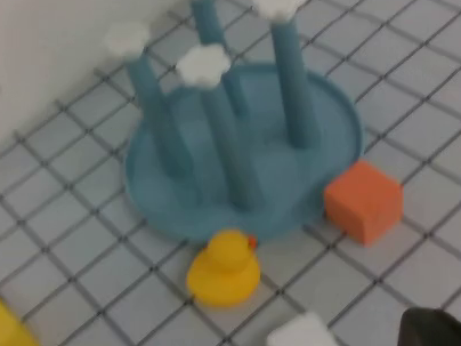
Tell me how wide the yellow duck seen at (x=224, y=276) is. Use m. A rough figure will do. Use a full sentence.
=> The estimated width of the yellow duck seen at (x=224, y=276) is 0.05 metres.
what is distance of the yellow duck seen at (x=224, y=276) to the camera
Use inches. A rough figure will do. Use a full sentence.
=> In camera coordinates, the yellow duck seen at (x=224, y=276) has a depth of 18 inches.
